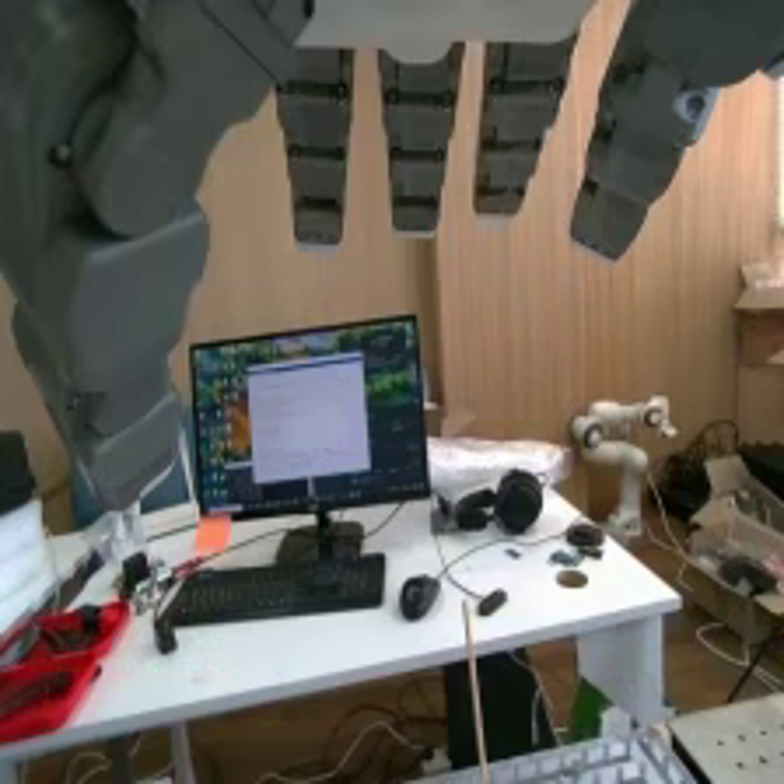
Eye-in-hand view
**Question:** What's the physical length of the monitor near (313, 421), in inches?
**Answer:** Around 21 in

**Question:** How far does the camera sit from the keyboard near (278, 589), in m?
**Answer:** Around 0.97 m

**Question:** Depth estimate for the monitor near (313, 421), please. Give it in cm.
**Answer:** Around 112 cm

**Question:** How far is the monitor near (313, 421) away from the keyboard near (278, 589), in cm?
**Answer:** Around 29 cm

